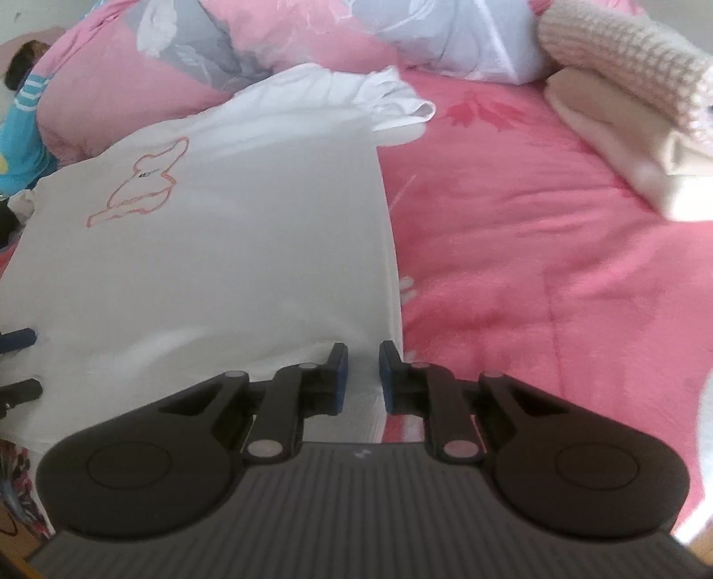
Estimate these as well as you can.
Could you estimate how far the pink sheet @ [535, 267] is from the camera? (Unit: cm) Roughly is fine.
About 19 cm from the camera.

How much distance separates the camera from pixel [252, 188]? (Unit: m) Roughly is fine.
Approximately 0.27 m.

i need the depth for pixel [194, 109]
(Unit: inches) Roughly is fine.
17 in or so.

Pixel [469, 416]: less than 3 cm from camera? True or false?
False

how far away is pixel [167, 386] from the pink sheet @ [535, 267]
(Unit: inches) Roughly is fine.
It's about 9 in.

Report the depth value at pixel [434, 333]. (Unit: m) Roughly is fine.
About 0.17 m.

